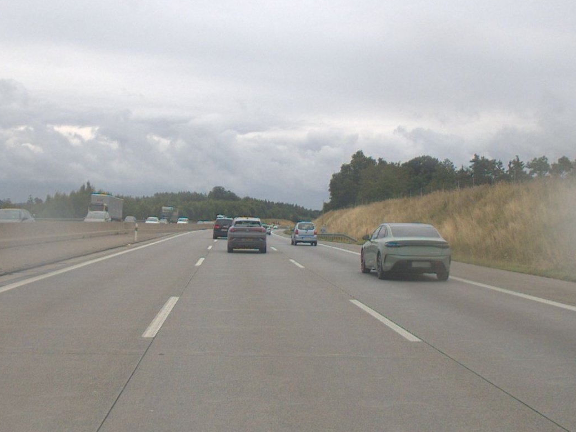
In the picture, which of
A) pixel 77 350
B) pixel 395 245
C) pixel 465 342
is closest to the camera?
pixel 77 350

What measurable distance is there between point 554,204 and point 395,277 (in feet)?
78.6

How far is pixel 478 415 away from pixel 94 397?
10.4 feet

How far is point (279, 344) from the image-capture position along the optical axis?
11.1 metres

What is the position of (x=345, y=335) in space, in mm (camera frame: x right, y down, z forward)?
(754, 1512, 12008)

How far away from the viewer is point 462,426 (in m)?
6.89

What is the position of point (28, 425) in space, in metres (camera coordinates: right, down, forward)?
(-1.92, 1.47, 6.51)

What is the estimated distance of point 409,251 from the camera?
73.6ft

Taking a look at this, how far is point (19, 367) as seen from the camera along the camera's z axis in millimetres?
9043

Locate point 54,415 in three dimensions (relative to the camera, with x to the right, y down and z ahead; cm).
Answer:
(-181, 147, 686)

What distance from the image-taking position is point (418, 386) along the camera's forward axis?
330 inches

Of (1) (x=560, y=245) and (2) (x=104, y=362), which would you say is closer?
(2) (x=104, y=362)

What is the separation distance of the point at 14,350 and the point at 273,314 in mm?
5262

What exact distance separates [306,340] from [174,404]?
14.0 ft

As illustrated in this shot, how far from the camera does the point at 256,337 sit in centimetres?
1161

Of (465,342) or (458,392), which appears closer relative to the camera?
(458,392)

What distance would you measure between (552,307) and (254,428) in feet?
37.0

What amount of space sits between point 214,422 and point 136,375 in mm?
1939

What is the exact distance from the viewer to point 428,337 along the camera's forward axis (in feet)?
39.3

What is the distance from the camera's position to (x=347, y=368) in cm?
938

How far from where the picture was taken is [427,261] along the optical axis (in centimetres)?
2238

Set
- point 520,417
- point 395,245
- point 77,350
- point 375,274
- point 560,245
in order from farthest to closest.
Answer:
1. point 560,245
2. point 375,274
3. point 395,245
4. point 77,350
5. point 520,417

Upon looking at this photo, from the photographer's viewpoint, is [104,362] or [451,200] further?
[451,200]
